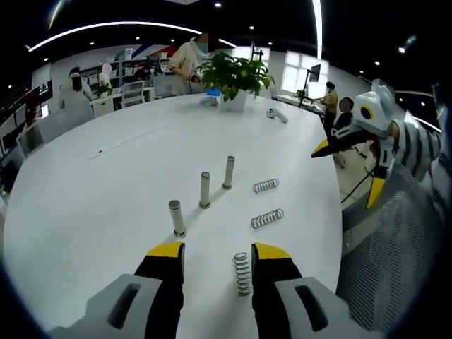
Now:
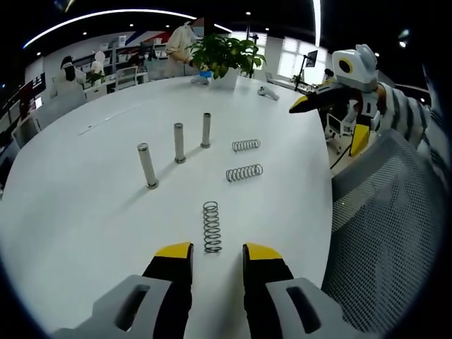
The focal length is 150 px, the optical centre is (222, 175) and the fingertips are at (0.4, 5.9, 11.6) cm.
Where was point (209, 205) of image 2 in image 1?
[238, 255]
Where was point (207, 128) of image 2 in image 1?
[230, 172]
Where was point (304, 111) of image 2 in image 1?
[324, 155]
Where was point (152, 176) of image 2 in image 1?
[181, 226]
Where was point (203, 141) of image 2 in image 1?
[224, 182]
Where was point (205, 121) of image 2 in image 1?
[228, 164]
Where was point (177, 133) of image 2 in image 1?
[204, 183]
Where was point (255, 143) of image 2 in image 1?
[274, 182]
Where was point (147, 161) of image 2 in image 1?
[178, 216]
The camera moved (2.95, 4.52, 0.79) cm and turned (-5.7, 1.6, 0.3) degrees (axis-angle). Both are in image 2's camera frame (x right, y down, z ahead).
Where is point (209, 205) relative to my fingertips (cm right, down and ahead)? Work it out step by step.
In image 1: (238, 255)
Lens distortion: too large to triangulate
Estimated depth: about 16.4 cm
Right of the camera = (x - centre x) * depth / focal length = (209 - 222) * 16.4 / 150 = -1.4 cm
Down from the camera = (y - centre y) * depth / focal length = (205 - 175) * 16.4 / 150 = 3.3 cm
From the fingertips = (right, down, depth) - fingertips = (-1.4, 3.3, 16.4) - (0.4, 5.9, 11.6) = (-1.8, -2.6, 4.8) cm
Between the fingers? no
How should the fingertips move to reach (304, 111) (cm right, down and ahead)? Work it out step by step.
In image 1: (324, 155)
Lens distortion: too large to triangulate
Estimated depth: about 23.5 cm
Right of the camera: about 15.8 cm
Down from the camera: about -12.4 cm
From the fingertips = (right, down, depth) - fingertips = (15.8, -12.4, 23.5) - (0.4, 5.9, 11.6) = (15.4, -18.3, 11.9) cm
Between the fingers? no
